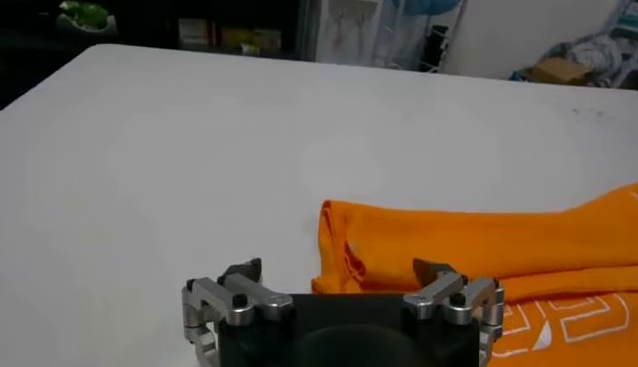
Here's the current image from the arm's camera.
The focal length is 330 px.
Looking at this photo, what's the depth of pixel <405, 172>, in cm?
About 35.7 centimetres

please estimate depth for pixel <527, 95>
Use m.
About 0.646 metres

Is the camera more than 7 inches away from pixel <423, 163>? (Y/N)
Y

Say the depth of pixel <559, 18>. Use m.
About 2.128 metres

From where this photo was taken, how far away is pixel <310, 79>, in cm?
About 54.7 centimetres

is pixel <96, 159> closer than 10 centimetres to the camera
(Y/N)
N

